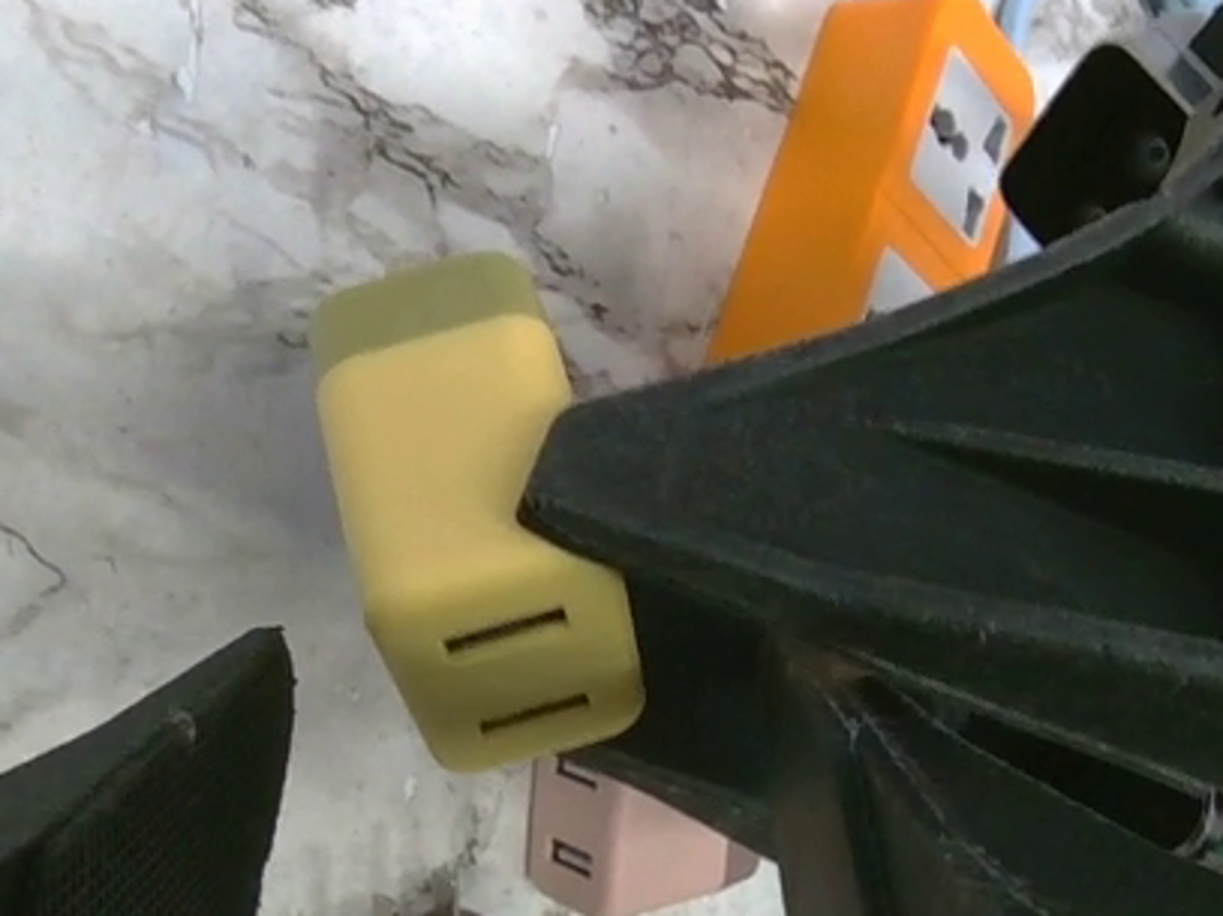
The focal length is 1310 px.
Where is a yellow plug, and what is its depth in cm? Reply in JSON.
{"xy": [494, 614], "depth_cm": 13.0}
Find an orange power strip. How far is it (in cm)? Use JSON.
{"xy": [881, 223], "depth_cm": 27.2}
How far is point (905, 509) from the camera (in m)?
0.130
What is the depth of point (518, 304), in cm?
14.0
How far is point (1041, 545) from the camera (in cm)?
13.1
